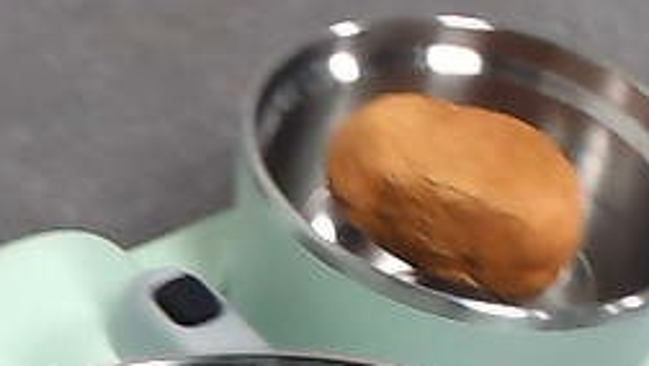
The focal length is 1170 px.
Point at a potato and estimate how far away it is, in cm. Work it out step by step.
Location: (459, 186)
Endpoints: (327, 154), (582, 229)
Size in the image = sqrt((582 - 327)**2 + (229 - 154)**2) = 266 px
Physical size ~ 8.9 cm
Depth = focal length * physical size / size in the image = 1170 * 8.9 / 266 = 39.1 cm
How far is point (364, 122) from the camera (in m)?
0.40
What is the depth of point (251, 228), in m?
0.38
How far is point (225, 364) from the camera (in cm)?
18.9
